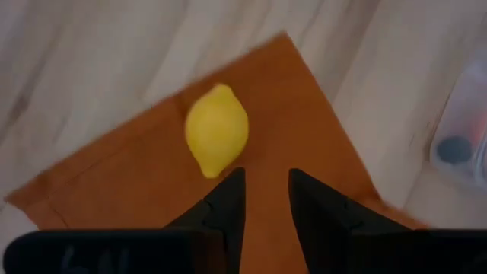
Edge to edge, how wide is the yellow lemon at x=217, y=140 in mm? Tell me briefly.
Maybe 45 millimeters.
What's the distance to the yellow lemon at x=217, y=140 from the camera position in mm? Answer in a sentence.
The depth is 157 millimeters.
